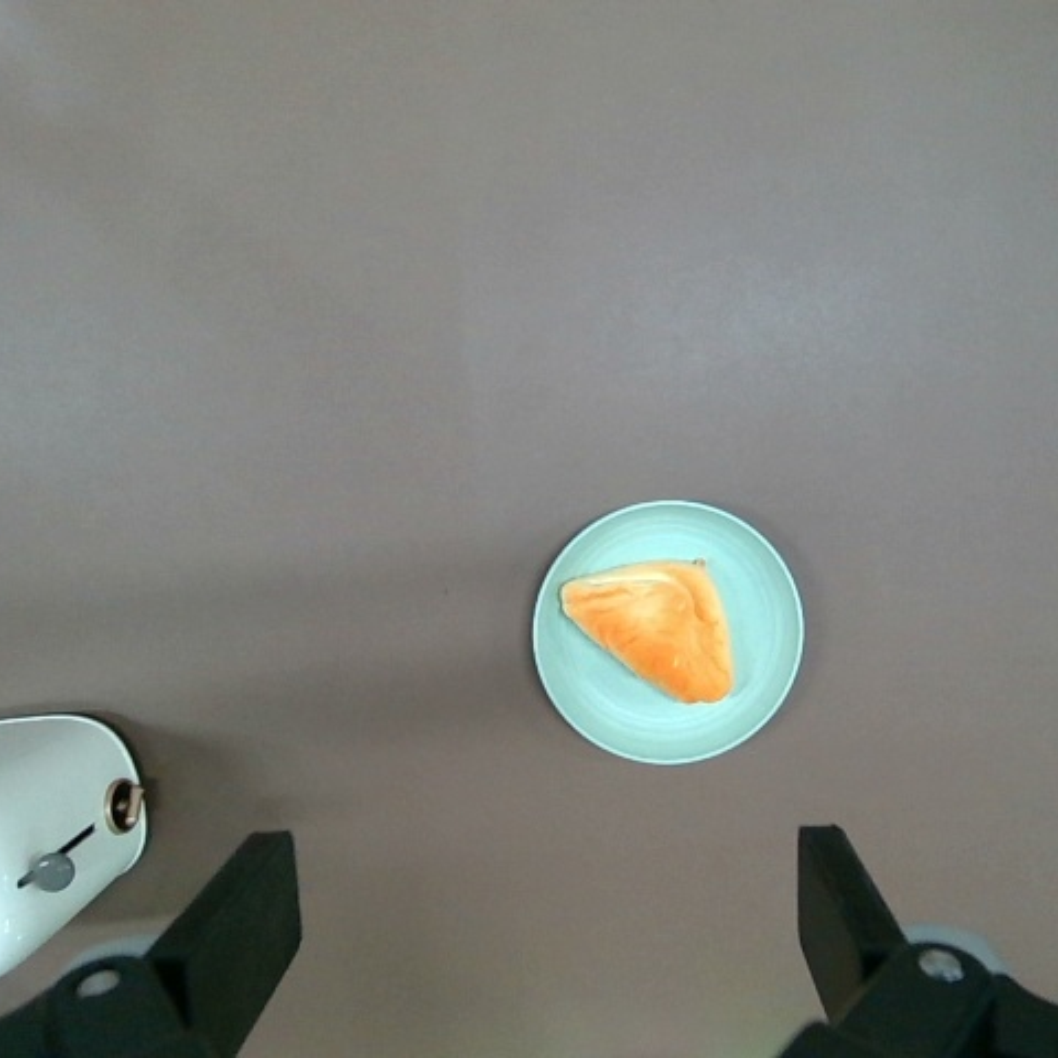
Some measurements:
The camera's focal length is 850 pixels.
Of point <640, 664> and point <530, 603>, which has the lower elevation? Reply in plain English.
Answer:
Point <530, 603> is lower.
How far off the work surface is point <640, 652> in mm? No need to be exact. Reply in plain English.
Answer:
It's 37 millimeters up.
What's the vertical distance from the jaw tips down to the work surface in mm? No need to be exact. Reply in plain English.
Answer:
I'd estimate 487 millimeters.
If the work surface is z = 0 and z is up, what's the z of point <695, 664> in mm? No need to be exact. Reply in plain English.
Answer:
Its height is 31 millimeters.
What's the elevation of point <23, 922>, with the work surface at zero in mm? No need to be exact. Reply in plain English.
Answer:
It's 147 millimeters up.
